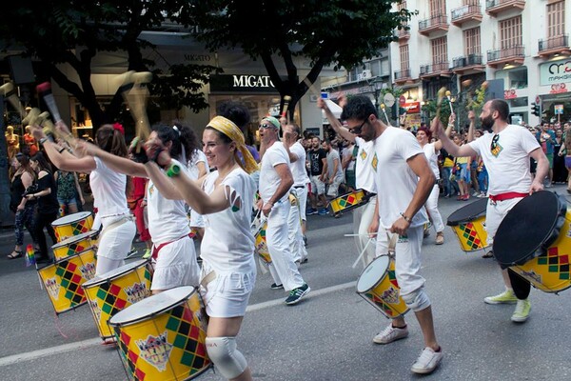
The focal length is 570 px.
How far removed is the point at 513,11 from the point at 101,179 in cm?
4196

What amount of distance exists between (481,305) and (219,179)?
3218mm

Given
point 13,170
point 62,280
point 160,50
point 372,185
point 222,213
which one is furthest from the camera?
point 160,50

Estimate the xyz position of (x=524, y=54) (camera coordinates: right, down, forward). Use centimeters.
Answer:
(1680, -952, 4016)

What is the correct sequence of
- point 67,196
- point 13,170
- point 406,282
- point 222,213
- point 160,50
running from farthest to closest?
point 160,50
point 13,170
point 67,196
point 406,282
point 222,213

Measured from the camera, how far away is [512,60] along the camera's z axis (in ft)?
132

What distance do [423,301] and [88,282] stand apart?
8.01 ft

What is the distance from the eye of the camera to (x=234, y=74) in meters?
19.6

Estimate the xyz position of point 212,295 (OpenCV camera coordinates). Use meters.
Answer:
(-0.40, 0.58, 3.17)

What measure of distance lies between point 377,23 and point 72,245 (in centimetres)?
1203

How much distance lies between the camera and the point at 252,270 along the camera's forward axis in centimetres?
330

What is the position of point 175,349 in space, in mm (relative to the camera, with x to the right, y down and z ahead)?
(-571, 823, 2971)

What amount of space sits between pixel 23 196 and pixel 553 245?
325 inches

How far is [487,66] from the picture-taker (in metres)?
42.7

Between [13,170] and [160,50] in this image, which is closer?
[13,170]

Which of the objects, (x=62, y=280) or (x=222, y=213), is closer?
(x=222, y=213)

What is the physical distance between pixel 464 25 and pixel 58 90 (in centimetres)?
3608

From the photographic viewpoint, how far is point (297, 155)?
7629mm

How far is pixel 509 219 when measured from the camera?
14.1 feet

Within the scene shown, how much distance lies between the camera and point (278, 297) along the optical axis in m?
6.10

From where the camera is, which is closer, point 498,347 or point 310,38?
point 498,347

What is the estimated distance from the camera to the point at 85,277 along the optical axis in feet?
16.6

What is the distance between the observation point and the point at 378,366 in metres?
4.08
